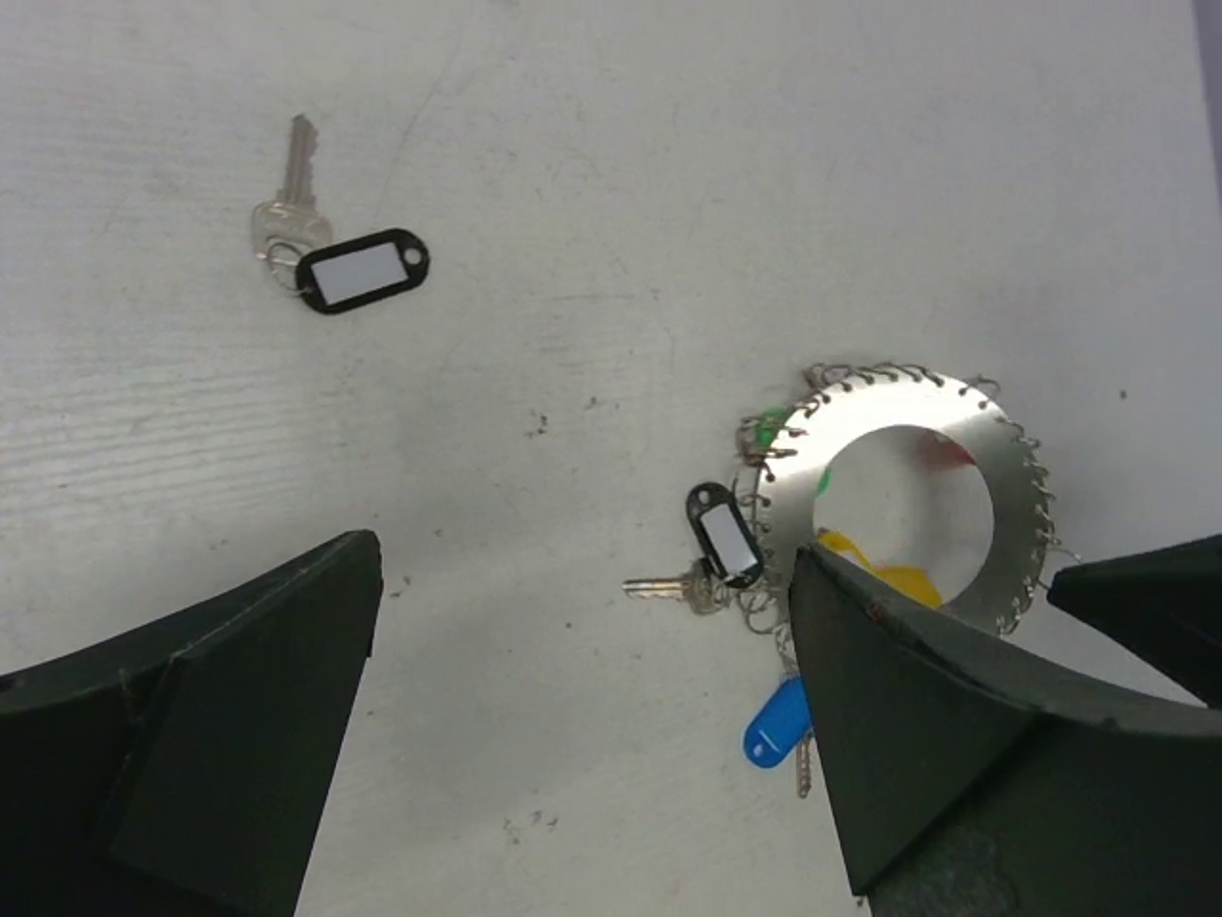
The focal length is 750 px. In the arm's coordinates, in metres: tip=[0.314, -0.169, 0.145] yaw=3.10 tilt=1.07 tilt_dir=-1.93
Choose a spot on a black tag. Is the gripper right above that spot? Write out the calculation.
Black tag: pixel (363, 270)
Where the gripper would land: (410, 546)
Offset right in the image: about -0.021 m
Offset up in the image: about 0.095 m
Image right, in the arm's axes = (cos(yaw), sin(yaw)) = (cos(3.10), sin(3.10)) = (-0.999, 0.042)
Image up, in the arm's axes = (-sin(yaw), cos(yaw)) = (-0.042, -0.999)
Move = offset right * image right + offset up * image up = -0.021 * (-0.999, 0.042) + 0.095 * (-0.042, -0.999) = (0.017, -0.096) m
Target = tip + move = (0.314, -0.169) + (0.017, -0.096) = (0.331, -0.265) m
Length of the move = sqrt(0.017^2 + (-0.096)^2) = 0.097 m
Lined up (within 0.02 m)? 0.097 >= 0.02, so no
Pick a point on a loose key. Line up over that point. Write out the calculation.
Loose key: pixel (291, 182)
Where the gripper would land: (410, 546)
Offset right in the image: about -0.046 m
Offset up in the image: about 0.122 m
Image right, in the arm's axes = (cos(yaw), sin(yaw)) = (cos(3.10), sin(3.10)) = (-0.999, 0.042)
Image up, in the arm's axes = (-sin(yaw), cos(yaw)) = (-0.042, -0.999)
Move = offset right * image right + offset up * image up = -0.046 * (-0.999, 0.042) + 0.122 * (-0.042, -0.999) = (0.041, -0.124) m
Target = tip + move = (0.314, -0.169) + (0.041, -0.124) = (0.355, -0.293) m
Length of the move = sqrt(0.041^2 + (-0.124)^2) = 0.131 m
Lined up to begin with (within 0.02 m)? 0.131 >= 0.02, so no
